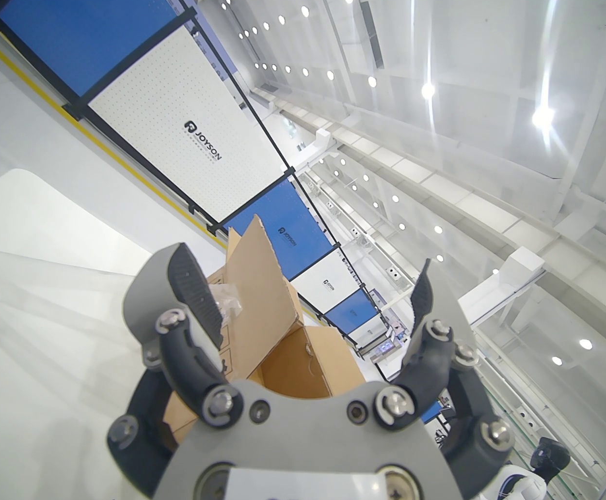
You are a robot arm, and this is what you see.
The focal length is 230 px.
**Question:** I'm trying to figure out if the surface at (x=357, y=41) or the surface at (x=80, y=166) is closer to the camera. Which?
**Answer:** surface at (x=80, y=166)

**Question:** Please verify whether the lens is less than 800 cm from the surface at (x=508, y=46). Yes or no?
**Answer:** yes

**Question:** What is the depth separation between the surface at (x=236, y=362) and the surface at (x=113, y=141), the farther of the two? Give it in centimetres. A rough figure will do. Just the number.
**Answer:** 155

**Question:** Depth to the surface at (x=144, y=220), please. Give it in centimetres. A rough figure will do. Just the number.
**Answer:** 169

